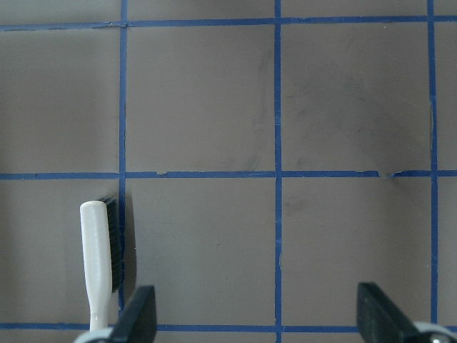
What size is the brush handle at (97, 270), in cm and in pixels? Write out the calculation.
Actual span ≈ 17.6 cm
Edge pixels: (93, 201), (102, 327)
Span in the image = √((102 - 93)² + (327 - 201)²) = 126 px
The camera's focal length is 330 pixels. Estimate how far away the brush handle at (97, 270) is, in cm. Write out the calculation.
Depth = focal length × actual span / span in the image = 330 × 17.6 / 126 = 46.1 cm
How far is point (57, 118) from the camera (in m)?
0.519
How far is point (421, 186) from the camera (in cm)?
50.2
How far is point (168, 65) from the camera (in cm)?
51.5
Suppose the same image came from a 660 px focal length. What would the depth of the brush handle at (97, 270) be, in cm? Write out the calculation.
Depth = focal length × actual span / span in the image = 660 × 17.6 / 126 = 92.2 cm
